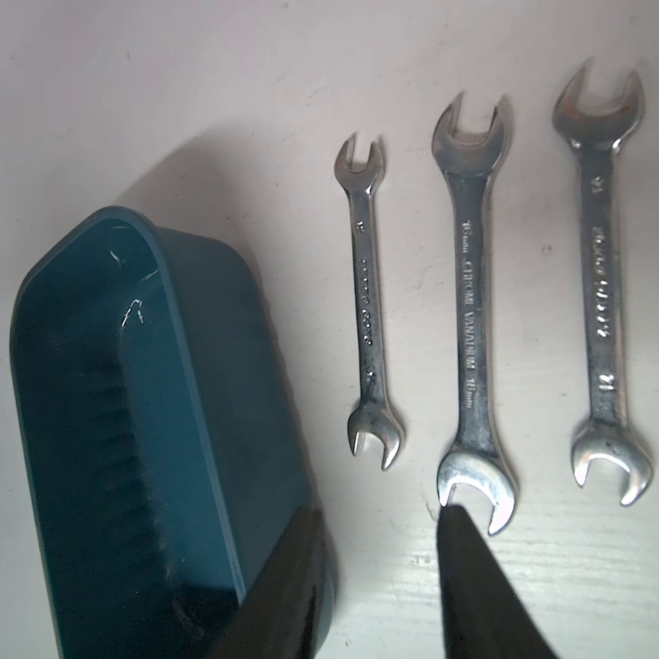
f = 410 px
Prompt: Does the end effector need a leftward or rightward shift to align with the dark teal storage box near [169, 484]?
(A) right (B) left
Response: (B) left

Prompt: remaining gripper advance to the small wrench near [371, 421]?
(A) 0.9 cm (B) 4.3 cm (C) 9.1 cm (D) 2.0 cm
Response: (C) 9.1 cm

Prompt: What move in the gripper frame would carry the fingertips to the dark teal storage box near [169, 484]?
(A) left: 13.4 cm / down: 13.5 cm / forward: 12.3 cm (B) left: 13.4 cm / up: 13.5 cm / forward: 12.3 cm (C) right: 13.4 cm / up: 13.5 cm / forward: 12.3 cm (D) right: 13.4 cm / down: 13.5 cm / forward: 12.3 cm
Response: (A) left: 13.4 cm / down: 13.5 cm / forward: 12.3 cm

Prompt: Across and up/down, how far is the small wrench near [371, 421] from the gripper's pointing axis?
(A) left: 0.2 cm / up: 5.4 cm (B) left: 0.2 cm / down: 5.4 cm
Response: (B) left: 0.2 cm / down: 5.4 cm

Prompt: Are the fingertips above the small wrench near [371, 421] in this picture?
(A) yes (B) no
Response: (B) no

